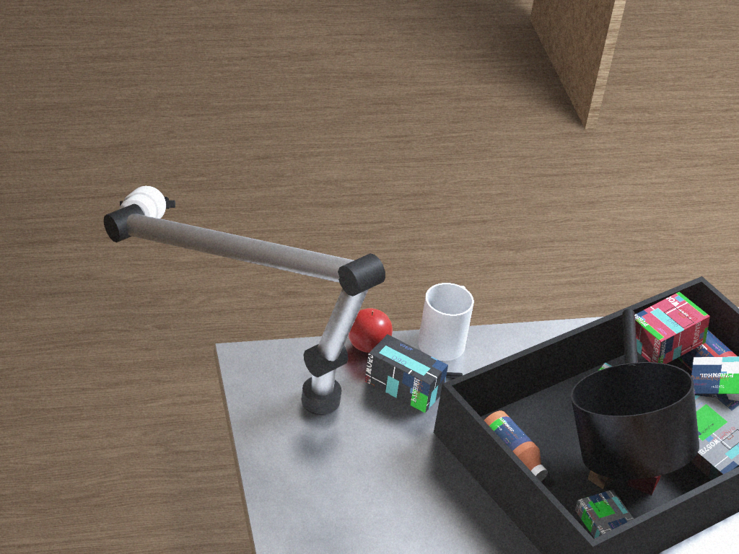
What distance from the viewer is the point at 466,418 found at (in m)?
2.696

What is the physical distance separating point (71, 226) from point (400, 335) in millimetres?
1410

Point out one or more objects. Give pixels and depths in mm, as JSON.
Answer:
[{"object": "box", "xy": [602, 512], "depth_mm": 2667}]

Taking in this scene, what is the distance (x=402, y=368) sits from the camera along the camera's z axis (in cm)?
281.5

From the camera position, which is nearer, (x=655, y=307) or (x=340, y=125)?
(x=655, y=307)

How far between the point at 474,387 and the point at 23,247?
1.657 metres

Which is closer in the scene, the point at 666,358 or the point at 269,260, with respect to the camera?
the point at 269,260

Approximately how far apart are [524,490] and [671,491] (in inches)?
11.87

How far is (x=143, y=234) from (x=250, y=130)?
5.729ft

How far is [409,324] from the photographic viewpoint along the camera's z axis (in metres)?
3.961

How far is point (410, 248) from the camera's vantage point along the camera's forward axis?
4.181 m

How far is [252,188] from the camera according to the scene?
169.33 inches

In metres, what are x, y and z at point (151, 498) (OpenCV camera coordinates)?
(-0.466, 0.475, 3.465)

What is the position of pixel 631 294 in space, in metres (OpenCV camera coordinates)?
(0.670, 0.045, 4.132)

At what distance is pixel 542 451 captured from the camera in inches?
109.99

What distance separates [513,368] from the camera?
110.53 inches

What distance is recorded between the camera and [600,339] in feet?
9.572

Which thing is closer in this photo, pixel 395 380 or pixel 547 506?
pixel 547 506
